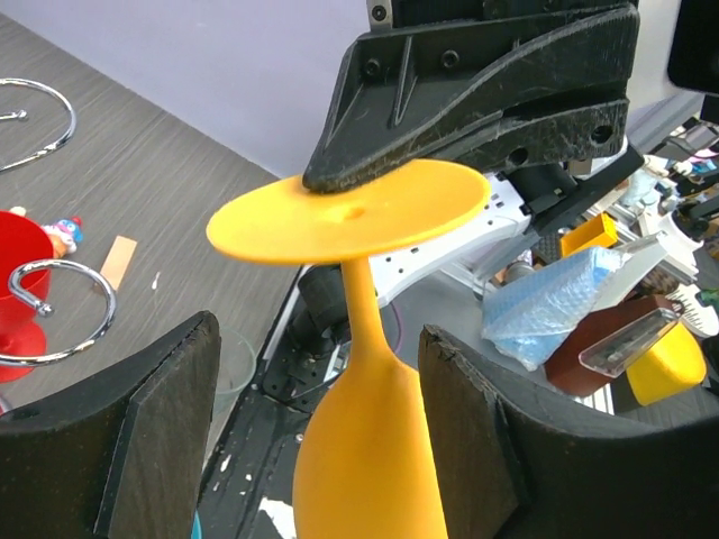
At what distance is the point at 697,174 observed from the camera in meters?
1.123

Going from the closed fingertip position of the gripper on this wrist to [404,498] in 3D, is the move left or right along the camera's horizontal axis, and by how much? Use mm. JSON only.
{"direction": "right", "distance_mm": 26}

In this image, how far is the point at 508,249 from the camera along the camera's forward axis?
833 mm

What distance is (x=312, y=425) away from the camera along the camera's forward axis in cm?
16.6

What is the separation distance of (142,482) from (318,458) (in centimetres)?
8.5

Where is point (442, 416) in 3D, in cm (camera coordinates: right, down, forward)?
(2.0, 3.5, 11.7)

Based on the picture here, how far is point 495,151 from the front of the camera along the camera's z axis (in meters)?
0.175

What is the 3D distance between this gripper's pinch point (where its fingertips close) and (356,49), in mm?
110

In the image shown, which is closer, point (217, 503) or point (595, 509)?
point (595, 509)

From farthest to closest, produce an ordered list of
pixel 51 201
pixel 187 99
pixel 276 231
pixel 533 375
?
pixel 533 375
pixel 187 99
pixel 51 201
pixel 276 231

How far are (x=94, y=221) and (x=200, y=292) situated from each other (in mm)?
156

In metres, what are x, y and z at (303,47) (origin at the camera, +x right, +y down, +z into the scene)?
(-0.079, -0.313, 0.678)

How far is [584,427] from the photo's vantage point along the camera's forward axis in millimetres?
67

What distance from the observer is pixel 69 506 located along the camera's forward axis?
59mm

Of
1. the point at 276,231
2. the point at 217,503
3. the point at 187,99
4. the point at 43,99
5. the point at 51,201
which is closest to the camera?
the point at 276,231

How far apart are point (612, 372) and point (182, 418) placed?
0.830 meters

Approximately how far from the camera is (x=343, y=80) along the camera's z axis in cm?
18.0

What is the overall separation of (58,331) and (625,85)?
532 mm

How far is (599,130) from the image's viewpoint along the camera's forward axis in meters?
0.185

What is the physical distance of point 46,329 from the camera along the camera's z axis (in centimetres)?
48.4

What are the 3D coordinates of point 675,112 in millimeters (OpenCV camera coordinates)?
(391, -194, 621)

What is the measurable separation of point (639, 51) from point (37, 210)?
0.610m

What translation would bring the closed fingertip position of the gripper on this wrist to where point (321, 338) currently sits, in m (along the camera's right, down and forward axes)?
(-0.034, 0.065, 0.437)

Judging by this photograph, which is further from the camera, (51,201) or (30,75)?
(30,75)

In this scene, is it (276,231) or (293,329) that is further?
(293,329)

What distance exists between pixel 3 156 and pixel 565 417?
69.9 cm

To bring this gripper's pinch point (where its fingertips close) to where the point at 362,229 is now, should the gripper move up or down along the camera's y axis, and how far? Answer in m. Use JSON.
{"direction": "up", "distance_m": 0.028}
